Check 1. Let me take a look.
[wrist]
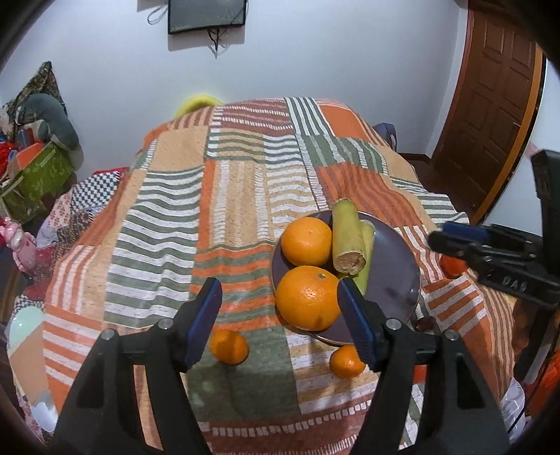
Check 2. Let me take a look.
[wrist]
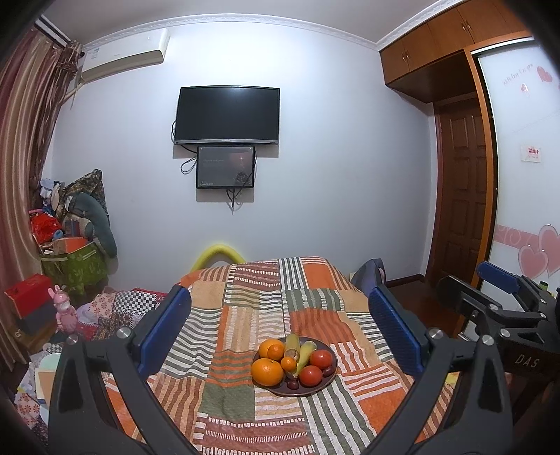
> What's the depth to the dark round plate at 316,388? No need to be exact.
34 cm
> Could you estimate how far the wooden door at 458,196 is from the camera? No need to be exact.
154 cm
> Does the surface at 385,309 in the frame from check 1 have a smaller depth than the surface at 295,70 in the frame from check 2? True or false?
True
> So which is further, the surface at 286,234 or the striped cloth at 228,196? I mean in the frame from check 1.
The striped cloth at 228,196
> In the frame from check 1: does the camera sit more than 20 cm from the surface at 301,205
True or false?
True
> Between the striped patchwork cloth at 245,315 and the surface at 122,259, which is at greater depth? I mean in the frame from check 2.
The surface at 122,259
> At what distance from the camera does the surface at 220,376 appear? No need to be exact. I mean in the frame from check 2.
38 cm
